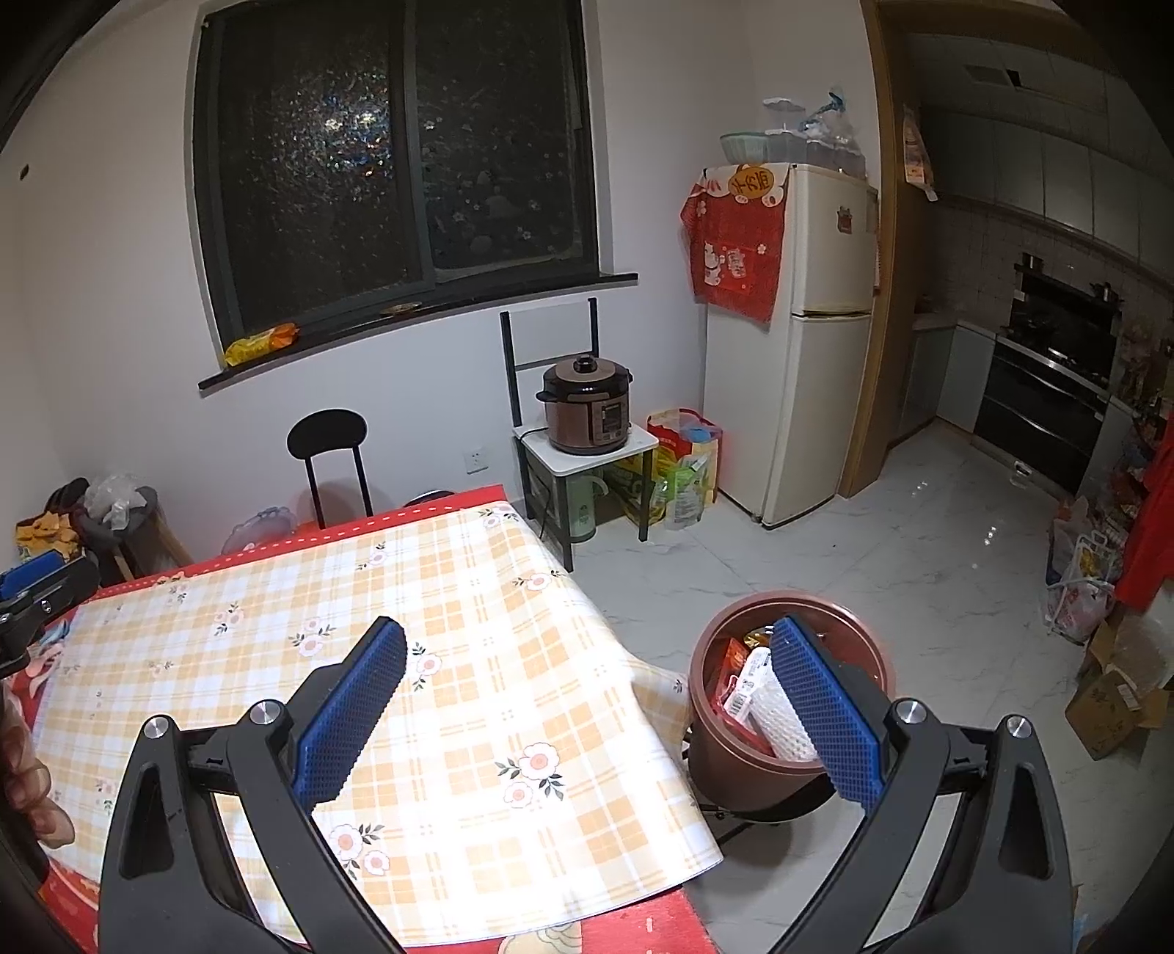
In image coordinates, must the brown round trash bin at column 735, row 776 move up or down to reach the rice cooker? up
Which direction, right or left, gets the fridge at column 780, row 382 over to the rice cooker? left
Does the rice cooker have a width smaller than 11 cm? nope
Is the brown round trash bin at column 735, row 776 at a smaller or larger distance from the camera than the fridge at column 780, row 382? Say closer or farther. closer
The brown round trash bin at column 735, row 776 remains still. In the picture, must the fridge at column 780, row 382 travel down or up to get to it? down
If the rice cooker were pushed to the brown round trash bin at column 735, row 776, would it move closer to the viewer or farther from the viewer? closer
